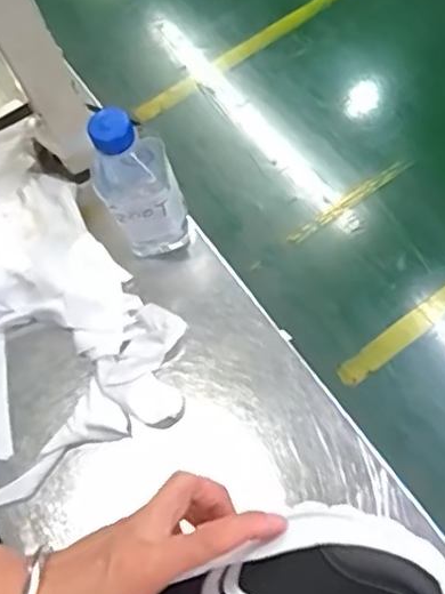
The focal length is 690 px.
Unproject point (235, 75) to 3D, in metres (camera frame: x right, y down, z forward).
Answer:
(0.014, -0.239, 0.718)

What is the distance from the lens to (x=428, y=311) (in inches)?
23.05

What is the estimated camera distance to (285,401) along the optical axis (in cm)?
55.2

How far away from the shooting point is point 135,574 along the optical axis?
0.358 metres

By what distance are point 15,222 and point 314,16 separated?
1.291ft

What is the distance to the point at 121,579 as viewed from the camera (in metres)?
0.358

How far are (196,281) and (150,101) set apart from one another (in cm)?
23.5

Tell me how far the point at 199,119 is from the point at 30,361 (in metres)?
0.298

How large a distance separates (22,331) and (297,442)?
0.830 ft

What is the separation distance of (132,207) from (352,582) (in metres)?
0.304

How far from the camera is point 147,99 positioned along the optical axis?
0.720 m

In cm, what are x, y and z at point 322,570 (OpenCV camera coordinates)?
(5.1, 13.6, 36.4)

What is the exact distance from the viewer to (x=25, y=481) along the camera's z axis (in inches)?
21.68

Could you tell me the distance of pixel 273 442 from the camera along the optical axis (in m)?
0.546

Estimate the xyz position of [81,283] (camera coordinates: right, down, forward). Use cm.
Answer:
(-12.2, -1.3, 60.0)

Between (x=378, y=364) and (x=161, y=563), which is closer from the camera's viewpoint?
(x=161, y=563)

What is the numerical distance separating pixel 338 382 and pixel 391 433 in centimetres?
5.7

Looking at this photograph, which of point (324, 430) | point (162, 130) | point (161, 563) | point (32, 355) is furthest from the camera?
point (162, 130)

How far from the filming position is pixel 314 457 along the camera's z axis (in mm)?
532

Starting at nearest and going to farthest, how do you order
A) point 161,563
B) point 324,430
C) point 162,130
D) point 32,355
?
point 161,563 → point 324,430 → point 32,355 → point 162,130

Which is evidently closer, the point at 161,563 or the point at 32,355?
the point at 161,563

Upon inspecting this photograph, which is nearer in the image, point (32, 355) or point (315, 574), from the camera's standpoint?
point (315, 574)

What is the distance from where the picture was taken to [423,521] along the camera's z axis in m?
0.511
